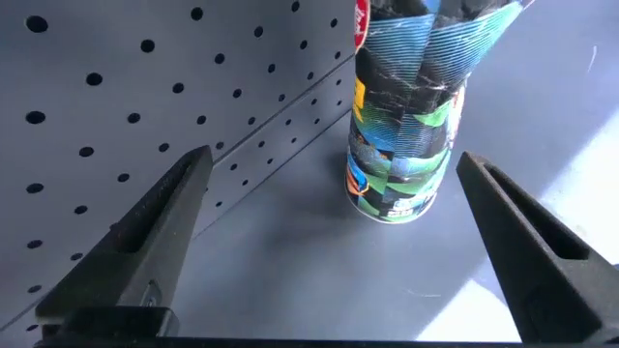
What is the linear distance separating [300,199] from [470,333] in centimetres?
13.8

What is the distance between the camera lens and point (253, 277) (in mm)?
216

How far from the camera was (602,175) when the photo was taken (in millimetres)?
225

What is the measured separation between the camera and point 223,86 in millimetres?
170

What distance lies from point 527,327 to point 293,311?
14.3cm

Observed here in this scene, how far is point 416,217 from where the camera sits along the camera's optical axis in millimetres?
221

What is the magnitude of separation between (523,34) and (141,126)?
1.101 feet

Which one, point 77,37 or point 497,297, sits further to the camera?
point 497,297

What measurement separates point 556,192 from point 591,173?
3.2 cm

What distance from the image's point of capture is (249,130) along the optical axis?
20.4 centimetres

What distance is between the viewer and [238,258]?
0.731ft

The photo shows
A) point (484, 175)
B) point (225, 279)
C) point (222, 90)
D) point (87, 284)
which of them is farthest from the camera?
point (225, 279)

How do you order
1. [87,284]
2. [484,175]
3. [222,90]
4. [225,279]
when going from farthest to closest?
[225,279]
[222,90]
[484,175]
[87,284]

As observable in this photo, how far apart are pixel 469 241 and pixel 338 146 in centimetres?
11.8

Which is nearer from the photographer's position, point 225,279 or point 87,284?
point 87,284

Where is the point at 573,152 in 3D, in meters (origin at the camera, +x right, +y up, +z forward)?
(0.197, 0.019, 0.235)

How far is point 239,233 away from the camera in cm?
23.2

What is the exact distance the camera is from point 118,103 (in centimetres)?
13.7

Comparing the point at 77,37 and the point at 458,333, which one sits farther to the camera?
the point at 458,333

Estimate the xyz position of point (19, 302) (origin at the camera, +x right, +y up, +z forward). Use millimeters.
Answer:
(-153, -66, 165)

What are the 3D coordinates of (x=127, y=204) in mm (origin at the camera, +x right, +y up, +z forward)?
(-101, -15, 175)

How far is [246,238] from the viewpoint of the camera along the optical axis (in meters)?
0.229

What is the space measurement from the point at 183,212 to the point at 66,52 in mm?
74
